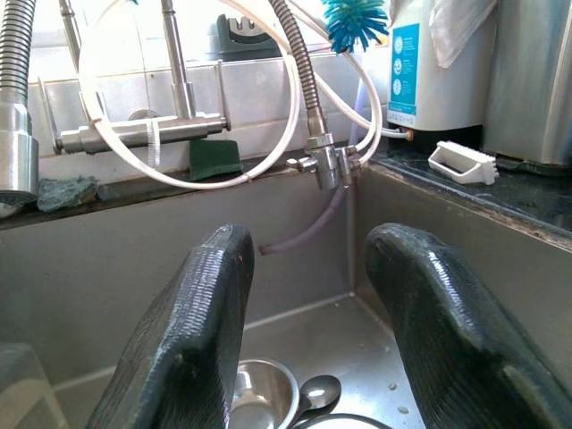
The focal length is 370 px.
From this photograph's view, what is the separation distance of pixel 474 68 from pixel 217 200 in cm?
32.9

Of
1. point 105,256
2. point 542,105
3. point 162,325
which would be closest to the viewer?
point 162,325

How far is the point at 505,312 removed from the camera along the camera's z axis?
6.2 cm

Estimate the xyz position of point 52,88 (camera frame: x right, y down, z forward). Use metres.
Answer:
(-0.246, -0.137, 0.366)

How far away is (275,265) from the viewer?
0.489 metres

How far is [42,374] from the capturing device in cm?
34.7

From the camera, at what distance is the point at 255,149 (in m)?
0.485

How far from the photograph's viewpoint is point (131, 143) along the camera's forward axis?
38.4 centimetres

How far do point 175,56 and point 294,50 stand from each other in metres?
0.152

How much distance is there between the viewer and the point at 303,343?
46.9 cm

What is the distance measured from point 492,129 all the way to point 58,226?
1.542 ft

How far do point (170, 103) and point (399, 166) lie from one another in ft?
0.914

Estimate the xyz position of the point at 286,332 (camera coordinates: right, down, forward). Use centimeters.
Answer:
(-0.2, 15.9, 48.9)

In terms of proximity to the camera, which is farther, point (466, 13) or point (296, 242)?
point (296, 242)

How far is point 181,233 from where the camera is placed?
0.425 meters

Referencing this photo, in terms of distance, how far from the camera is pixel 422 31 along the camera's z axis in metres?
0.385

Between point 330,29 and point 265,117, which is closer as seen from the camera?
point 330,29

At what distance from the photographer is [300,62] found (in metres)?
0.310

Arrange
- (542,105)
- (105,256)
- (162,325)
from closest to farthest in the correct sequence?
(162,325) < (542,105) < (105,256)

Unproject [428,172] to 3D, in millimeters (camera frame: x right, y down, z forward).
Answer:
(149, -48, 371)

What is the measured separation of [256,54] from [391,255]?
44.5cm

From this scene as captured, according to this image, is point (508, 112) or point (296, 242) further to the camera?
point (296, 242)

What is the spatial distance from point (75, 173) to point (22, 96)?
0.740ft
